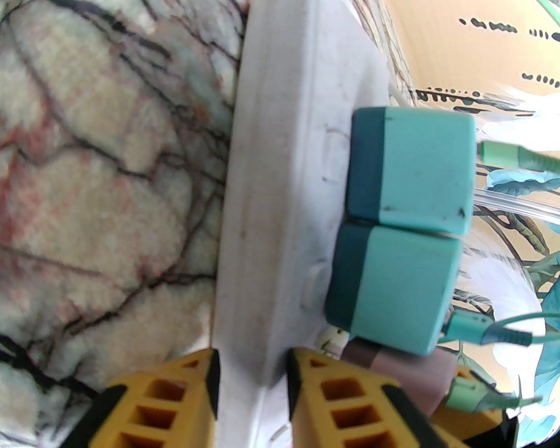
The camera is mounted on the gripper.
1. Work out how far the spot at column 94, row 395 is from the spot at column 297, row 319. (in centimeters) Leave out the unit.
7.2
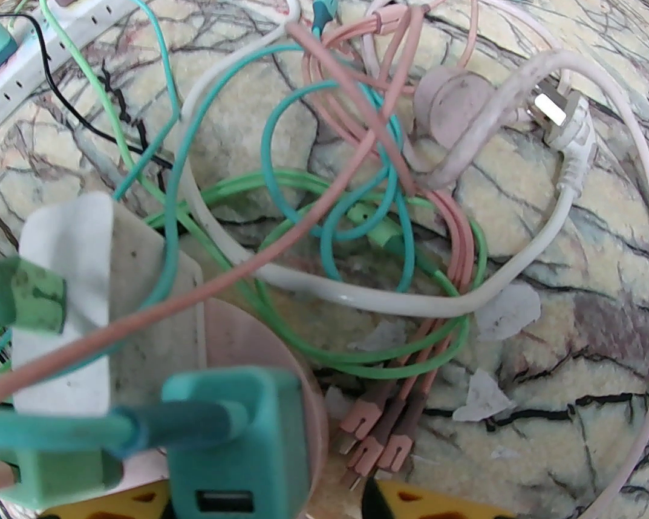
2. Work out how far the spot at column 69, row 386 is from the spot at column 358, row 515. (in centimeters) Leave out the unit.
11.5
